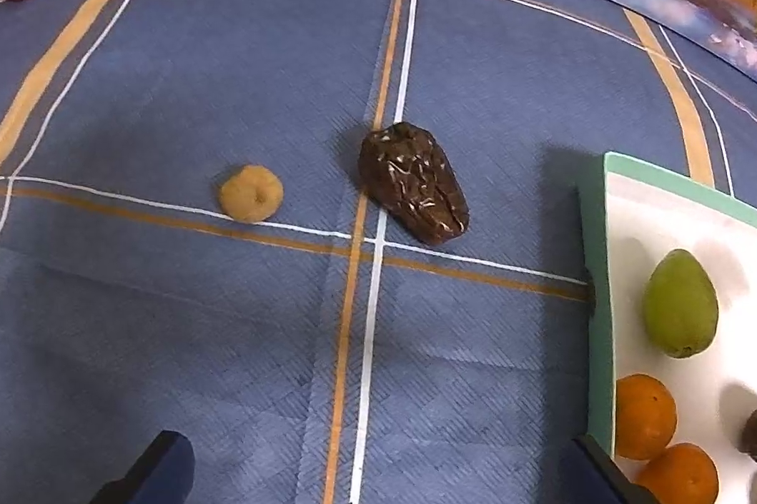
Comparing the small tan round fruit at column 250, row 193 and the dark wrinkled avocado, the physically smaller object is the small tan round fruit.
With the white tray at column 592, row 231 as the reference, the dark wrinkled avocado lies to the left in the picture.
direction to move the white tray at column 592, row 231 to reach the small tan round fruit at column 250, row 193, left or right: left
